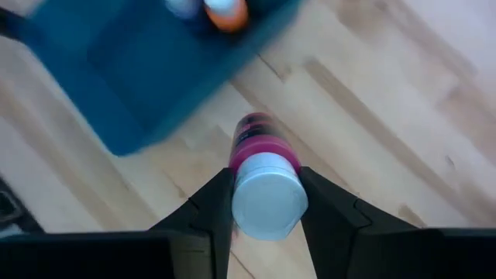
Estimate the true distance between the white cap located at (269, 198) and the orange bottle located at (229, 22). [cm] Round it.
18
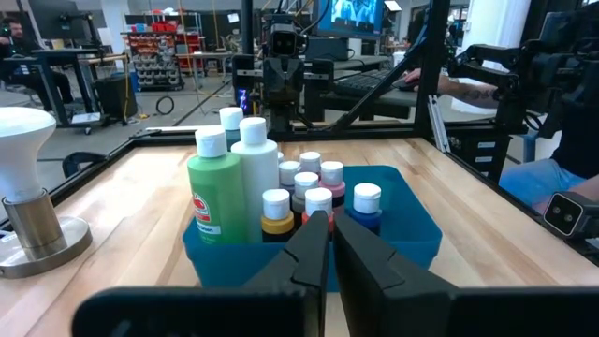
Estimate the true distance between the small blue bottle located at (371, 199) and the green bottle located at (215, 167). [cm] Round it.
15
